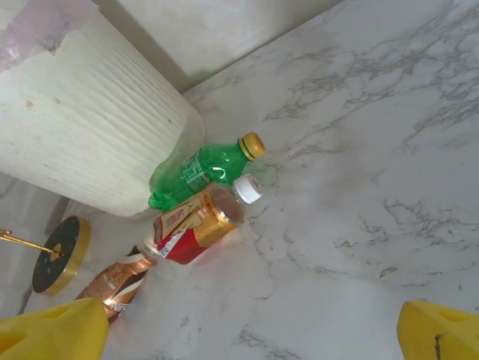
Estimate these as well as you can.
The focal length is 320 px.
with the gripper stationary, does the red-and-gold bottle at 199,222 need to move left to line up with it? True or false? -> False.
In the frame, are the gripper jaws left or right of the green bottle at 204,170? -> right
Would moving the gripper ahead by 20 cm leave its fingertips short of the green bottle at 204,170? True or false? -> True.
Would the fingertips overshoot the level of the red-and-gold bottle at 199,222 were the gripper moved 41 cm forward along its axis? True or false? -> True.
